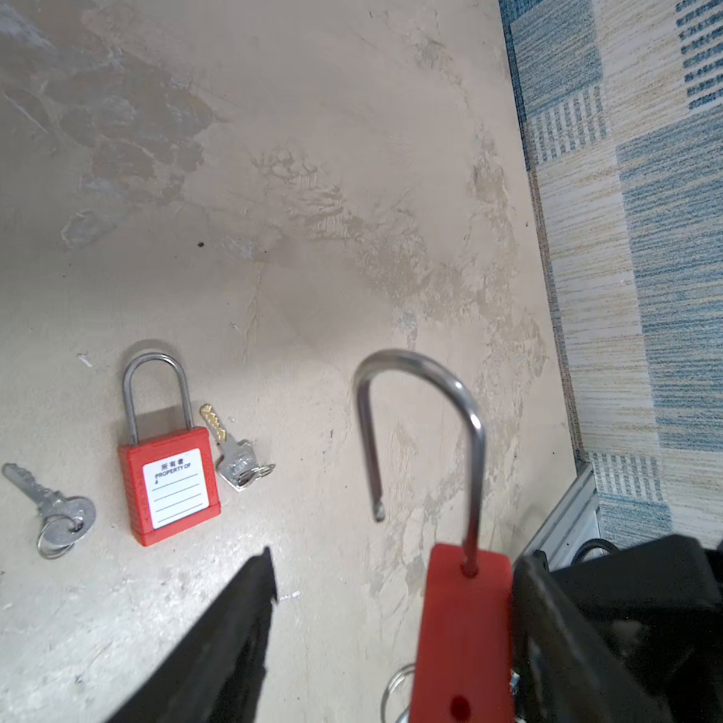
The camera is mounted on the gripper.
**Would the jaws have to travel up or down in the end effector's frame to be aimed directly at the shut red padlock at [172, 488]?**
down

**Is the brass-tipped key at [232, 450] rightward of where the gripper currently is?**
no

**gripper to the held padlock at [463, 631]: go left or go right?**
right

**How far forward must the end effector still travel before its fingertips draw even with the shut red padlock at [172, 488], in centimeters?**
9.4 cm

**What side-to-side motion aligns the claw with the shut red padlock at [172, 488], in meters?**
left by 0.109 m

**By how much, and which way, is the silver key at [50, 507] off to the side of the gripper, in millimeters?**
left by 154 mm

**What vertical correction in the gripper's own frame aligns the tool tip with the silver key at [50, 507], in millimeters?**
down by 55 mm

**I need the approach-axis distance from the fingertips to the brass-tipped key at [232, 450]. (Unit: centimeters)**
13.4 cm

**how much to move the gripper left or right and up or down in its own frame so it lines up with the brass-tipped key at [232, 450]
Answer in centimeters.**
left by 9.5 cm, then down by 7.4 cm

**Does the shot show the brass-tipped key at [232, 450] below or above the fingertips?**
above

